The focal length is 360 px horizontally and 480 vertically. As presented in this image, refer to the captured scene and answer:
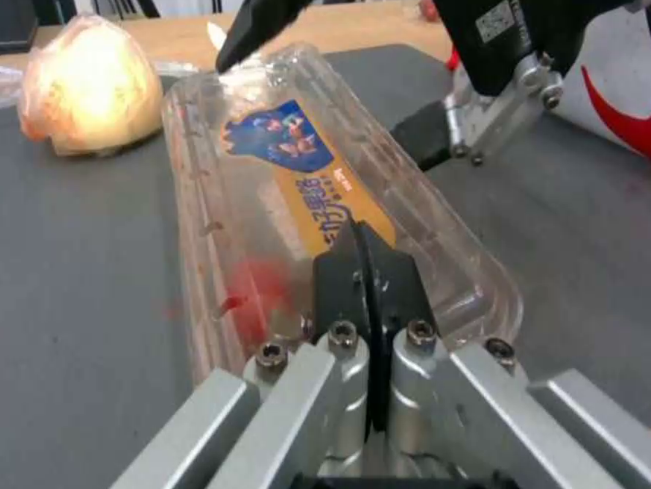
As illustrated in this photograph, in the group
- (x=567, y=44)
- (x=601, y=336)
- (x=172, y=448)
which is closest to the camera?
(x=172, y=448)

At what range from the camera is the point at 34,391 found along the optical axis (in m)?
0.127

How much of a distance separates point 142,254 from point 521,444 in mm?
172

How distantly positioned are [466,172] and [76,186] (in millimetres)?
250

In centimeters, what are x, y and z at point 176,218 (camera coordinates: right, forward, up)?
(-8.3, 20.0, 1.1)

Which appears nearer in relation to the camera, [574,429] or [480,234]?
[574,429]

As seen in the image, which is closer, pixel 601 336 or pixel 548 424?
pixel 548 424

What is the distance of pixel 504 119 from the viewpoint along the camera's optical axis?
14.8cm

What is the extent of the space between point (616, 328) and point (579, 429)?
4.35 inches

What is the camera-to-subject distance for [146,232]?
0.621 ft

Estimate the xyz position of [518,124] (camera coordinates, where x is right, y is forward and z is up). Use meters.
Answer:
(0.082, 0.150, 0.038)

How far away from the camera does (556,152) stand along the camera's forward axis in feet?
0.888

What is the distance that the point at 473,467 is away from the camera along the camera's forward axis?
0.078 metres

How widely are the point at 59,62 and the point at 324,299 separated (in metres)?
0.208

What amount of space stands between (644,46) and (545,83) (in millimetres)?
179

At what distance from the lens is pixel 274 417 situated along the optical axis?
7.0cm

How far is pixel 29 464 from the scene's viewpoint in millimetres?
111

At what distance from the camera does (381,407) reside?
0.104m

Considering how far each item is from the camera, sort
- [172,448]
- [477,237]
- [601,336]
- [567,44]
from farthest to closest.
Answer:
1. [477,237]
2. [601,336]
3. [567,44]
4. [172,448]

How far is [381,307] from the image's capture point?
0.105 m

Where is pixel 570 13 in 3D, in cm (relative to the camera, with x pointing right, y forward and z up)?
(8.1, 11.8, 5.8)

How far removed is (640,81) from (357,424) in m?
0.289

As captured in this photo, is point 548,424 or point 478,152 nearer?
point 548,424
